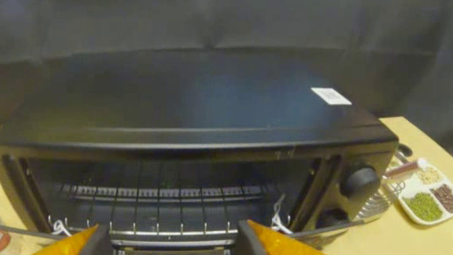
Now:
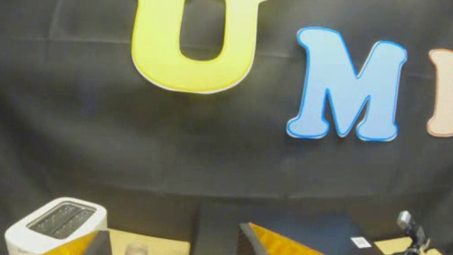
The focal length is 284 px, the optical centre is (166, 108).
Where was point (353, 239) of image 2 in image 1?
[318, 91]
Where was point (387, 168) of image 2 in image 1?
[349, 14]
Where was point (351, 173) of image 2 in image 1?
[299, 18]
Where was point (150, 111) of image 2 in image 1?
out of view
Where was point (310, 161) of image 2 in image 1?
out of view
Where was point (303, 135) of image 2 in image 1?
out of view
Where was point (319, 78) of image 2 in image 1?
out of view
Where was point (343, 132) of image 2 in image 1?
out of view
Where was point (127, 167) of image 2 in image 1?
out of view
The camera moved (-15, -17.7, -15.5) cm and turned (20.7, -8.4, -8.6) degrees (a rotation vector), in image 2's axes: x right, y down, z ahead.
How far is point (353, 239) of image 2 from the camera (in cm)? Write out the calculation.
Same point in image 1: (318, 91)
Lens distortion: too large to triangulate
Estimated depth ≈ 40.1 cm
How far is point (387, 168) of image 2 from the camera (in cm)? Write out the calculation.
Same point in image 1: (349, 14)
Lens distortion: too large to triangulate
Estimated depth ≈ 62.1 cm
